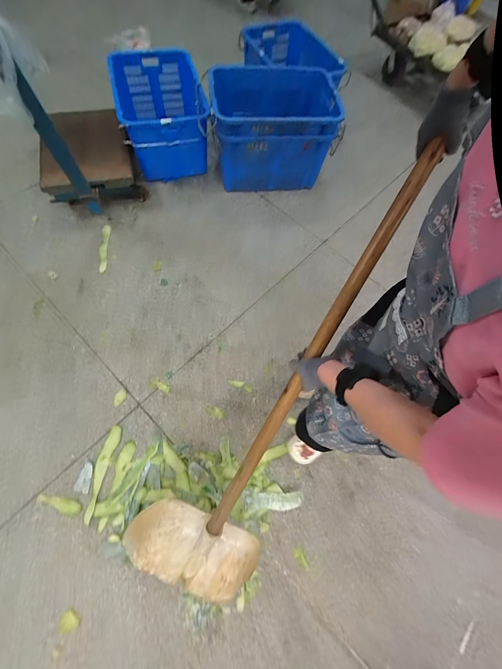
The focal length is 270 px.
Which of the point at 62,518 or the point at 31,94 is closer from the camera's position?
the point at 31,94

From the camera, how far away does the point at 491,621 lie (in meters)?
0.969

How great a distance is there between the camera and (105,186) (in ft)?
4.614

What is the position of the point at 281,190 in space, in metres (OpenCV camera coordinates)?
(0.201, -0.960, 1.781)

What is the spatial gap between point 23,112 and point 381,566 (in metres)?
2.056

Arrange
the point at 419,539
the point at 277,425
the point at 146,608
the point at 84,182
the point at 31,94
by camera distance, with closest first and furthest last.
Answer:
the point at 277,425
the point at 31,94
the point at 146,608
the point at 419,539
the point at 84,182

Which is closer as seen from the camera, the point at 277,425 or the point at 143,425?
the point at 277,425

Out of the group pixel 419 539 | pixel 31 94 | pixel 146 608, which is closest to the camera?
pixel 31 94

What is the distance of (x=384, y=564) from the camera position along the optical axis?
1.031 meters

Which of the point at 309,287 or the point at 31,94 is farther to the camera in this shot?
the point at 309,287

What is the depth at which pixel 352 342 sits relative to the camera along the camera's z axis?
65.3cm

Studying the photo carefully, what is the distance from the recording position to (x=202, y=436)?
1.181 meters

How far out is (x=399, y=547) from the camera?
1055 mm

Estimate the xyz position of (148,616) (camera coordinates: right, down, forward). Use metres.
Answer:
(-0.354, 0.972, 0.924)

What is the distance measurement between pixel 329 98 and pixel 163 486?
2228 mm

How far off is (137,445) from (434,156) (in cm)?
130.3

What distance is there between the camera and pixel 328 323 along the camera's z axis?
22.26 inches

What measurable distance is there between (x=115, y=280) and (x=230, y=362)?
763mm

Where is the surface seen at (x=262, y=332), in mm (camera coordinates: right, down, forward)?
(56, -11, 1349)

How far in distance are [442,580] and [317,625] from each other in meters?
0.503

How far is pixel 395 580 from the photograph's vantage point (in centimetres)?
100.9

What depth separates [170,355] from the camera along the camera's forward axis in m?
1.296

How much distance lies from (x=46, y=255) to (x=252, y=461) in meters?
1.500
